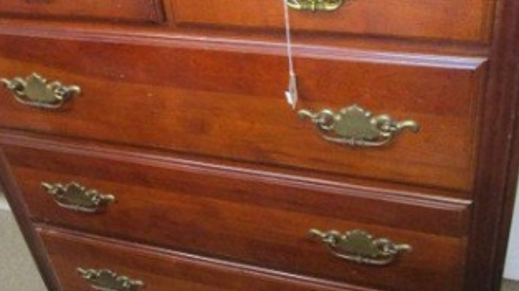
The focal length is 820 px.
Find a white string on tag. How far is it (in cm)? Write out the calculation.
Location: (293, 83)
Edges: (283, 0), (293, 108)
Apparent size = √((293 − 283)² + (108 − 0)²) = 108 px
True size ≈ 14.3 cm
Distance = focal length × true size ÷ apparent size = 820 × 14.3 ÷ 108 = 108.6 cm
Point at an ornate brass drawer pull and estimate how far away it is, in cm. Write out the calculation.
Location: (356, 126)
Edges: (299, 118), (419, 129)
Apparent size = √((419 − 299)² + (129 − 118)²) = 121 px
True size ≈ 16.0 cm
Distance = focal length × true size ÷ apparent size = 820 × 16.0 ÷ 121 = 108.4 cm
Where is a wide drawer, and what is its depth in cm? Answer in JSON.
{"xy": [233, 100], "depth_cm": 114.7}
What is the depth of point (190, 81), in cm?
115.4
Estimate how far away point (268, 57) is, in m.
1.09
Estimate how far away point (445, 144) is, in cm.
107.4
